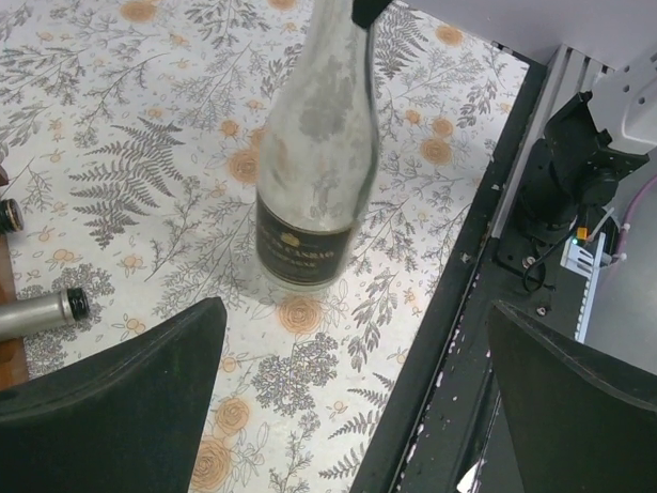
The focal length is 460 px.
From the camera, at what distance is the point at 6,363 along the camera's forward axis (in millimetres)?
352

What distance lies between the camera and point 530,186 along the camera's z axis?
503 mm

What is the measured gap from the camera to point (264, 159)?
297mm

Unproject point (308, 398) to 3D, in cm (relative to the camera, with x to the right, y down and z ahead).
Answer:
(-1.7, 13.3, 40.4)

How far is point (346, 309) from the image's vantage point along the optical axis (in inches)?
17.50

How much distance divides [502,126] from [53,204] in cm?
51.7

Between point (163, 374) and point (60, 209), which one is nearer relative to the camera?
point (163, 374)

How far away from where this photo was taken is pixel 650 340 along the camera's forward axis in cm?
46.8

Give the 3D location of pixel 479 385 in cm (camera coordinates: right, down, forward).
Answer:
(14.4, 13.2, 42.6)

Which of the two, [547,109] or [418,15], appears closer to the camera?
[547,109]

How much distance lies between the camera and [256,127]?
1.733 feet

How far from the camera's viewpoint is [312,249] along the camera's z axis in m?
0.330

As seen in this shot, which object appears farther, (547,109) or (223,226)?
(547,109)

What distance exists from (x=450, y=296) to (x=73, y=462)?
0.427m

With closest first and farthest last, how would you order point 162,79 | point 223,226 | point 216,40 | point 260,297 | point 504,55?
1. point 260,297
2. point 223,226
3. point 162,79
4. point 216,40
5. point 504,55

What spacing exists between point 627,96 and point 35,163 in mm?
549

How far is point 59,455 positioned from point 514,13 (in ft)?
2.574

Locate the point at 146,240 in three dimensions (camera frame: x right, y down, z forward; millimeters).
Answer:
(-172, -6, 451)

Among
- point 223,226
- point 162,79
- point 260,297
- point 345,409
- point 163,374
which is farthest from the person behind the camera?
point 162,79

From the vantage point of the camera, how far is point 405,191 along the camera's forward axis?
0.516 m

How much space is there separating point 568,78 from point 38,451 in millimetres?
749

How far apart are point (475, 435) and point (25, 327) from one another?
1.255 feet

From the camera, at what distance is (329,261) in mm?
351
